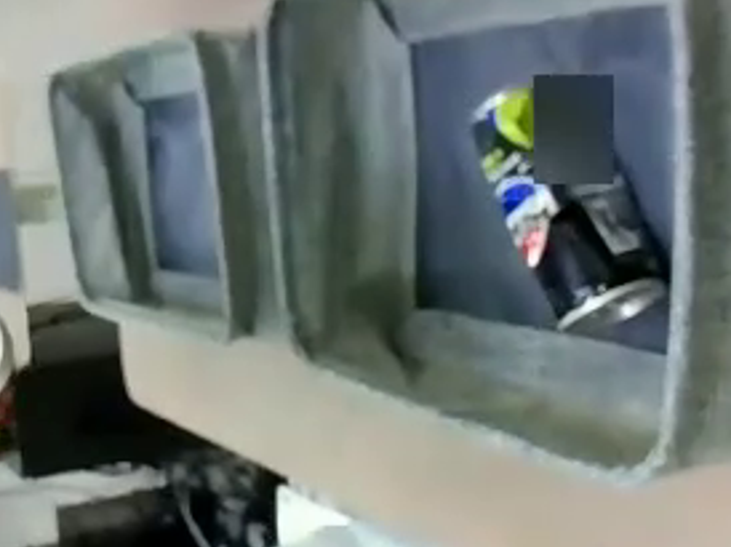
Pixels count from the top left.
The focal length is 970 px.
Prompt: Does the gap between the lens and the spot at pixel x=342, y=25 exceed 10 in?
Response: yes

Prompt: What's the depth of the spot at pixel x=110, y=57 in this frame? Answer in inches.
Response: 30.4 in

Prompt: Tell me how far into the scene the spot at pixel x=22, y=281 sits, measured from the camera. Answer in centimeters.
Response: 180.0 cm

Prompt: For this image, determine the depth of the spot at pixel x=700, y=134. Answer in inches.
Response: 12.9 in

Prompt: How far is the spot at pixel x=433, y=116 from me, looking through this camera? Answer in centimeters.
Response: 55.1 cm

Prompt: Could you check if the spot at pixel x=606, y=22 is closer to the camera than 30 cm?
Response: no

